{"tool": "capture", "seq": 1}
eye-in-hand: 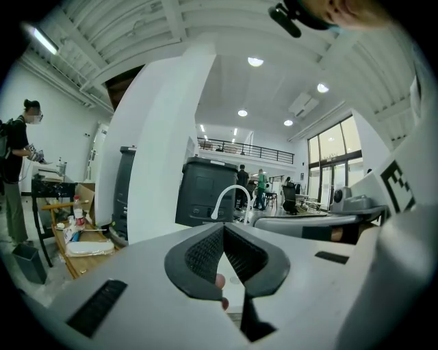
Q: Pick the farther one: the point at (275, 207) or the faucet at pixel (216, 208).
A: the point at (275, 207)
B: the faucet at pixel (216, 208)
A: A
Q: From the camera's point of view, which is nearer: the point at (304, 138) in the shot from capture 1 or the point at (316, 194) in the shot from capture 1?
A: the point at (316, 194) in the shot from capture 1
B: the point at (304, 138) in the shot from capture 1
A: A
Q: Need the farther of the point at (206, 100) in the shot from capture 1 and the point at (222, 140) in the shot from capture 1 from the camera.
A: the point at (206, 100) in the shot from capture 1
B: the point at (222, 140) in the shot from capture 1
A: B
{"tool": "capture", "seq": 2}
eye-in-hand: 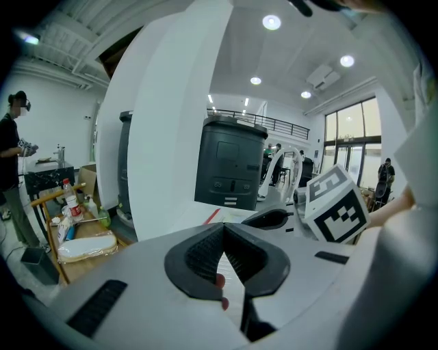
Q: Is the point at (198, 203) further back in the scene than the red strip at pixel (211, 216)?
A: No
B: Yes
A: B
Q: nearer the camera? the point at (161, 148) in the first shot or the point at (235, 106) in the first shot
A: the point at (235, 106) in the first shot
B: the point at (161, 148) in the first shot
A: B
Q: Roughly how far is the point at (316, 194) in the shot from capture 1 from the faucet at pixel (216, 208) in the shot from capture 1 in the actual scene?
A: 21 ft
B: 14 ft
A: A
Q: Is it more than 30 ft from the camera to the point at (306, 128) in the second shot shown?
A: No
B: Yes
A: A
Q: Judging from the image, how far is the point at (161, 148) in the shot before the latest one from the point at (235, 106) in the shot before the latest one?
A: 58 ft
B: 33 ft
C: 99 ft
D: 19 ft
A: D
